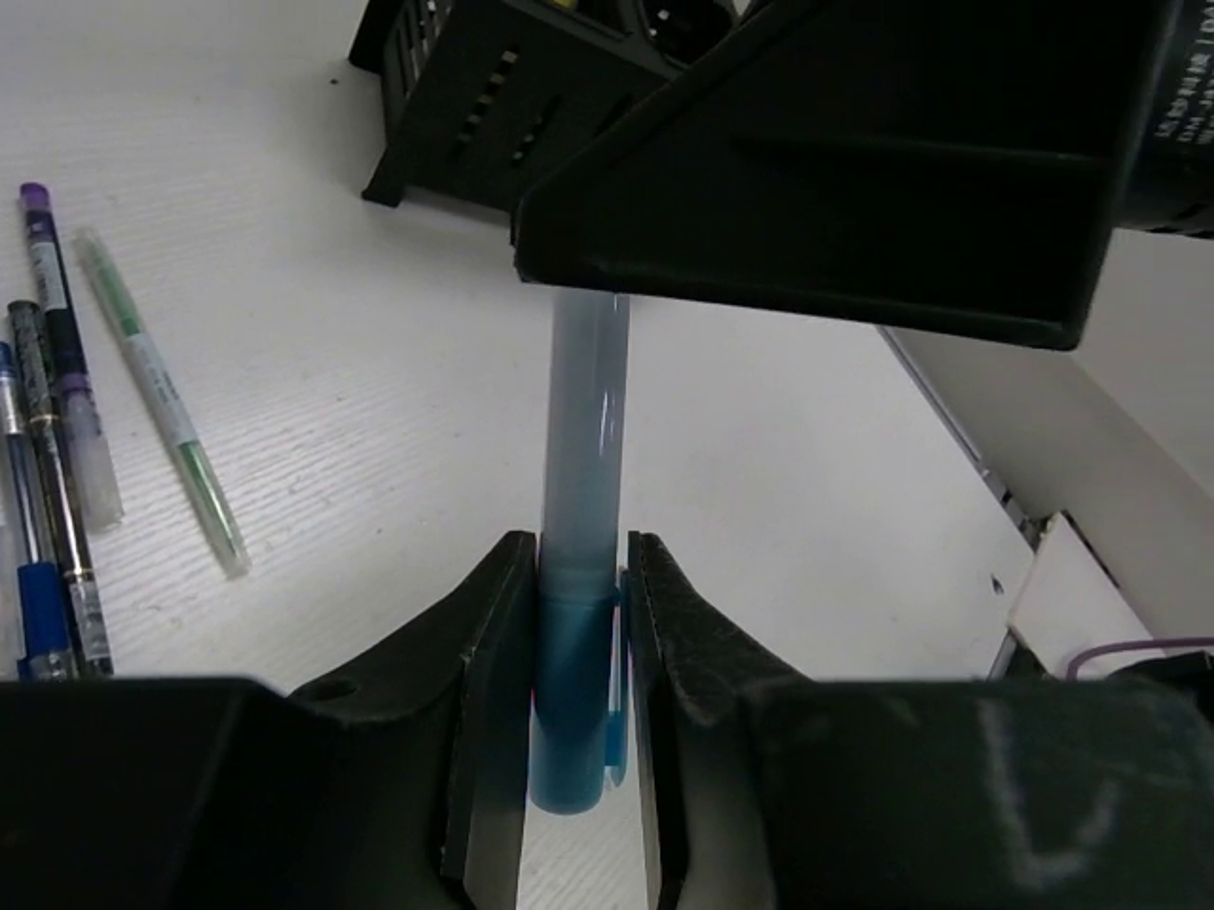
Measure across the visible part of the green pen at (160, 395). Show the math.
Real size: about 15.1 cm
Endpoints: (86, 232), (240, 572)
Size in the image = sqrt((240 - 86)^2 + (572 - 232)^2) = 373 px
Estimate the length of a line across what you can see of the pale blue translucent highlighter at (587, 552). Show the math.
Real size: about 1.3 cm
Endpoints: (539, 552), (615, 552)
Size in the image = 615 - 539 = 76 px
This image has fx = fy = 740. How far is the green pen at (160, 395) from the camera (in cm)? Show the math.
Depth = focal length * real size / size in the image = 740 * 15.1 / 373 = 30.0 cm
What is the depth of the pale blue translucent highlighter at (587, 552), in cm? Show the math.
Depth = focal length * real size / size in the image = 740 * 1.3 / 76 = 12.7 cm
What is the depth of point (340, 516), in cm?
30.9
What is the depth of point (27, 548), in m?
0.240
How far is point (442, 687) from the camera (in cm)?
7.2
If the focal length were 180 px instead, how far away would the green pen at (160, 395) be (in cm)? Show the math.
Depth = focal length * real size / size in the image = 180 * 15.1 / 373 = 7.3 cm
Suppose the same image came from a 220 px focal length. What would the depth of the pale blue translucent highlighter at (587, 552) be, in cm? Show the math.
Depth = focal length * real size / size in the image = 220 * 1.3 / 76 = 3.8 cm
